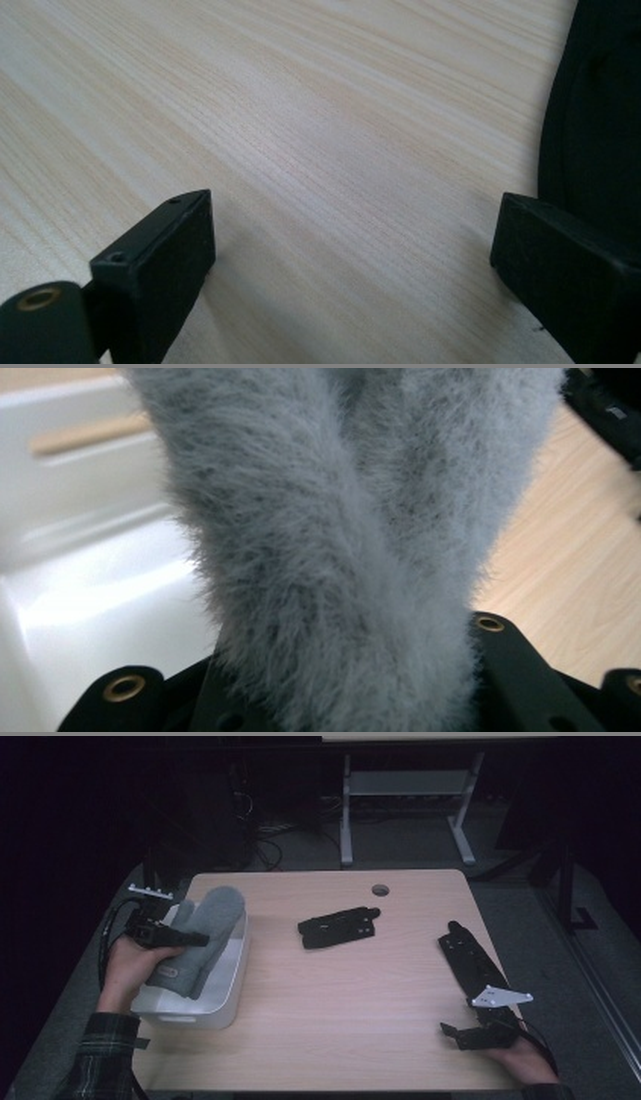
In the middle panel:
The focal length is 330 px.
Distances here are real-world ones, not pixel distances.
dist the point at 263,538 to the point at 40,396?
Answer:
My estimate is 6.4in.
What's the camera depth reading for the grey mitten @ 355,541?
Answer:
Somewhere near 2.4in.
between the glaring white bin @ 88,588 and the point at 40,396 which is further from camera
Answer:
The glaring white bin @ 88,588 is farther.
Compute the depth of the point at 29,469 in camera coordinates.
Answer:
About 6.9in.
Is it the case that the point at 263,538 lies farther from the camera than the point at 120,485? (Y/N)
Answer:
N
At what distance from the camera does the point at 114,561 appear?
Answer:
Its depth is about 8.7in.
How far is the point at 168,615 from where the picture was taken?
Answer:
About 8.7in from the camera.
